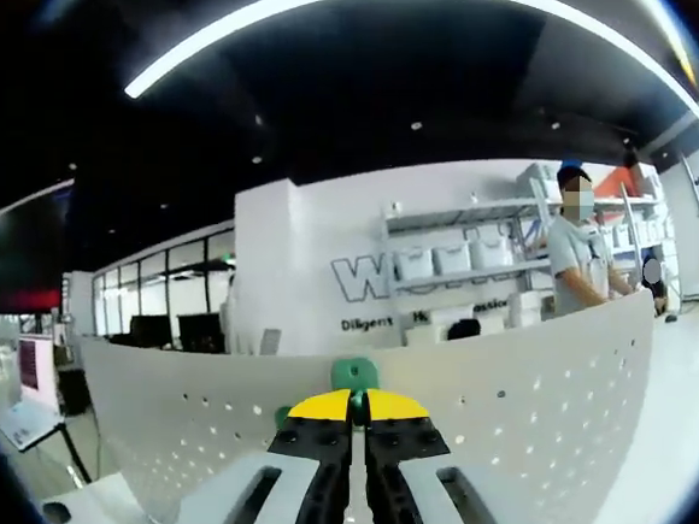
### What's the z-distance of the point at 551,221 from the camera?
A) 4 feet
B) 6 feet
B

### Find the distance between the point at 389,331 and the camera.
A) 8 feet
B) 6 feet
A

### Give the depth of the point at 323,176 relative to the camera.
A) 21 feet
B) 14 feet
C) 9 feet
C

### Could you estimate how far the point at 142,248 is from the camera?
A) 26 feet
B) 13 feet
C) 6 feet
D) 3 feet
B

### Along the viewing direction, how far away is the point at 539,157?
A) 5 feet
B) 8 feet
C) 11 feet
B

